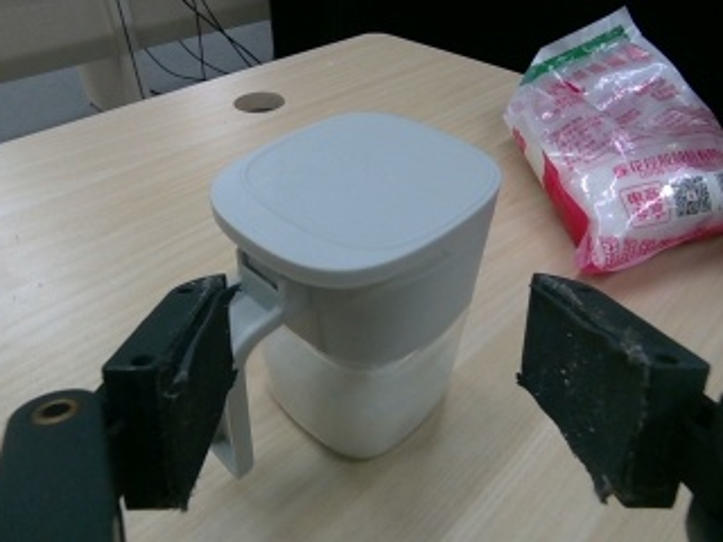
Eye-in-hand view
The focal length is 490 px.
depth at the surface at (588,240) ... 285mm
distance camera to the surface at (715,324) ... 274mm
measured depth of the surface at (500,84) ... 526mm
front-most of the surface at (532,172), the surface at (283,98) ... the surface at (532,172)
